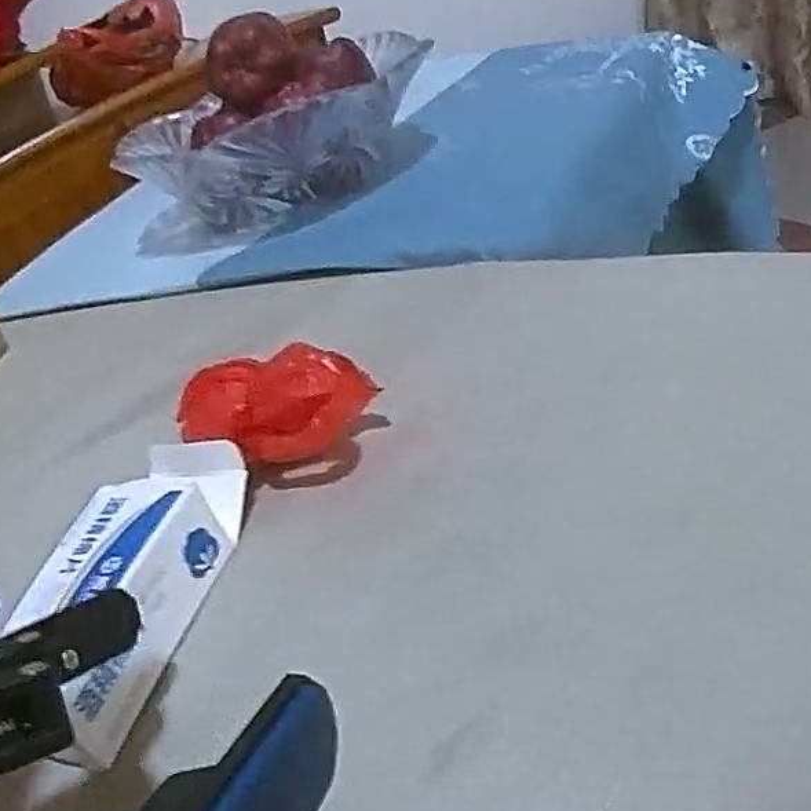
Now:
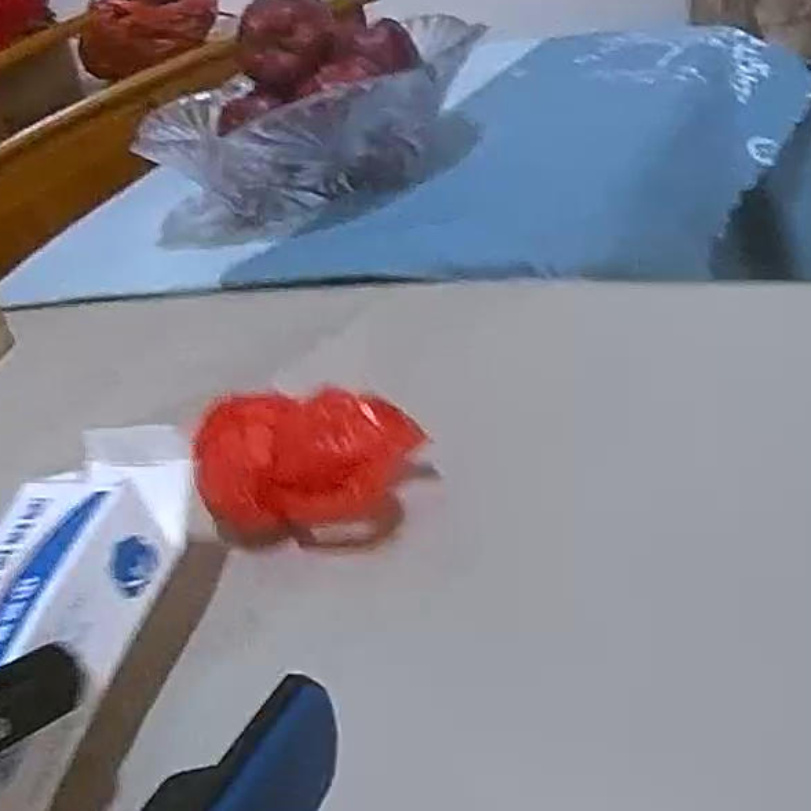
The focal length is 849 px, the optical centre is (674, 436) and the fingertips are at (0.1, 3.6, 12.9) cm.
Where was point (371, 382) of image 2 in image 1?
[330, 343]
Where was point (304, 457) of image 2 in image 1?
[274, 403]
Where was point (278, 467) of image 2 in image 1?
[251, 414]
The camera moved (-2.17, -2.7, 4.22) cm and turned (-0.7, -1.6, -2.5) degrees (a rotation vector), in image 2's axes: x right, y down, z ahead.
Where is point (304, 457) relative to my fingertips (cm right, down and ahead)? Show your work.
In image 1: (274, 403)
Lens distortion: large, but it mostly cancels out here
Without the rotation = (274, 403) rotated by (0.7, 1.6, 2.5) degrees = (304, 376)
Parallax in y = 376 − 457 = -81 px
Pixels from centre = 376 − 436 = -60 px
Depth = (focal length × move down − pixels from centre × move ahead) ÷ parallax = (849 × (-2.7) − (-60) × 4.22) ÷ (-81) = (-2292.3 − (-253.2)) ÷ (-81) = -2039.1 ÷ (-81) = 25.2 cm
Right of the camera ≈ -11.8 cm
Down from the camera ≈ 0.7 cm
From the fingertips = (right, down, depth) − fingertips = (-11.8, 0.7, 25.2) − (0.1, 3.6, 12.9) = (-11.9, -2.9, 12.3) cm
Would the fingertips close on that exact spot? no
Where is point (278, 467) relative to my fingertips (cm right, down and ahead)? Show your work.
In image 1: (251, 414)
Lens distortion: large, but it mostly cancels out here
Without the rotation = (251, 414) rotated by (0.7, 1.6, 2.5) degrees = (282, 386)
Parallax in y = 386 − 467 = -81 px
Pixels from centre = 386 − 436 = -50 px
Depth = (focal length × move down − pixels from centre × move ahead) ÷ parallax = (849 × (-2.7) − (-50) × 4.22) ÷ (-81) = (-2292.3 − (-211)) ÷ (-81) = -2081.3 ÷ (-81) = 25.7 cm
Right of the camera ≈ -13.0 cm
Down from the camera ≈ 1.0 cm
From the fingertips = (right, down, depth) − fingertips = (-13.0, 1.0, 25.7) − (0.1, 3.6, 12.9) = (-13.1, -2.6, 12.8) cm
Would the fingertips close on that exact spot? no
